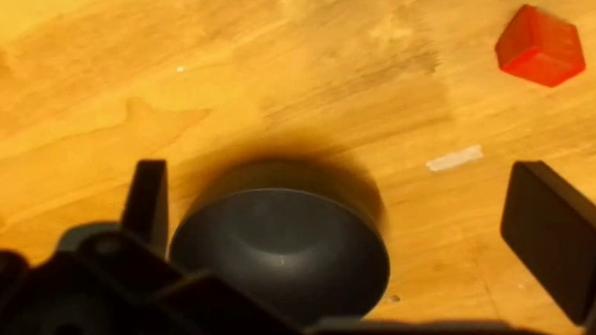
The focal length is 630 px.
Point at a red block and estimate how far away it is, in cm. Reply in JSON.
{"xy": [540, 45], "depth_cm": 38.4}
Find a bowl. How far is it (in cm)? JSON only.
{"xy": [280, 249], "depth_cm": 55.4}
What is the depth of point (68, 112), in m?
0.500
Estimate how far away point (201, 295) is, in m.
0.093
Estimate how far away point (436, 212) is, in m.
0.521
